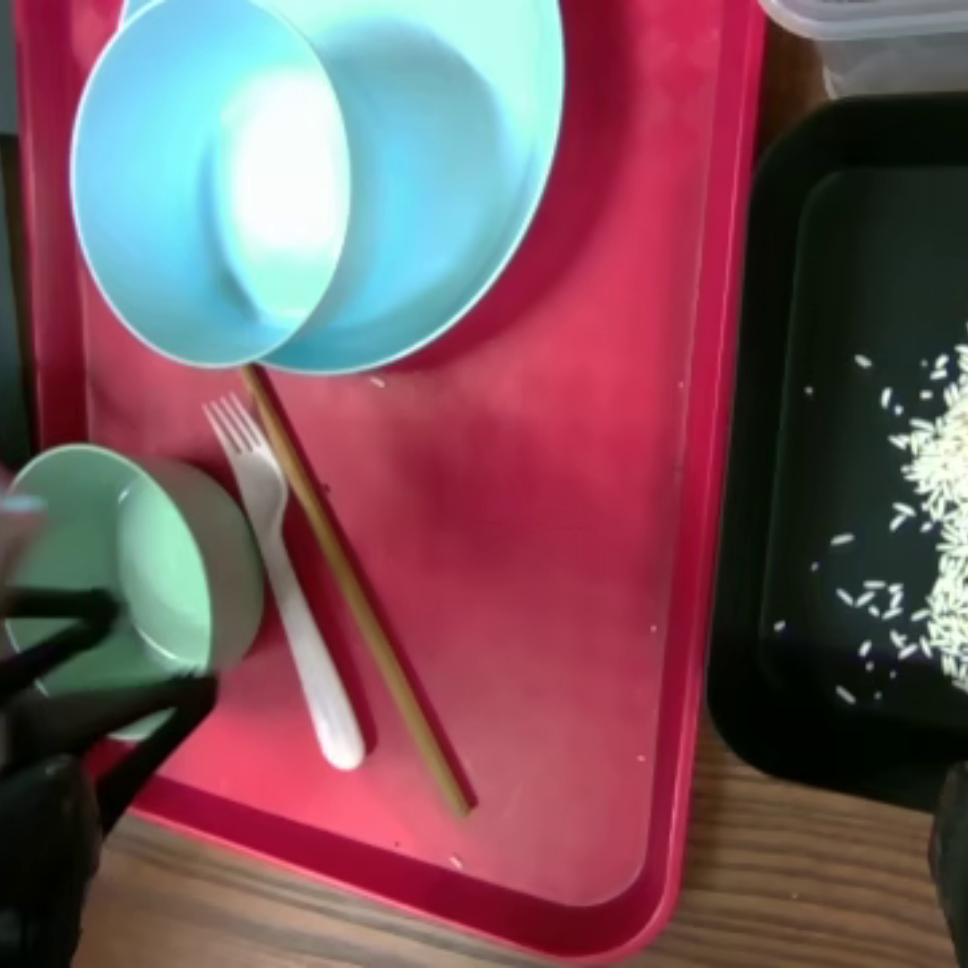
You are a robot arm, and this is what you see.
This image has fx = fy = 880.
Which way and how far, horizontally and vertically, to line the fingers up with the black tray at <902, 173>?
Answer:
Right: 11.0 cm; up: 4.8 cm.
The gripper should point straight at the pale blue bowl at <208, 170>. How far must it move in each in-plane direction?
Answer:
Left: 12.1 cm; up: 4.1 cm.
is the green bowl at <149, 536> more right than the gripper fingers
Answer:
No.
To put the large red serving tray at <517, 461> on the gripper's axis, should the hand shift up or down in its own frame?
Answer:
Down.
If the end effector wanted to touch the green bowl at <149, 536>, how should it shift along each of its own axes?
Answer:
Left: 16.3 cm; down: 11.1 cm; forward: 26.7 cm.
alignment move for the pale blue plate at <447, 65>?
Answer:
Left: 2.4 cm; up: 7.7 cm.
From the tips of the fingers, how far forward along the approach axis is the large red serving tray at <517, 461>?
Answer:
21.6 cm.
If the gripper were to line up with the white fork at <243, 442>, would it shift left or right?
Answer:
Left.
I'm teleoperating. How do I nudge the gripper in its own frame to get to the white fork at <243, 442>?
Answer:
Left: 11.1 cm; down: 6.1 cm; forward: 25.4 cm.
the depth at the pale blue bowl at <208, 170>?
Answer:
33.8 cm.
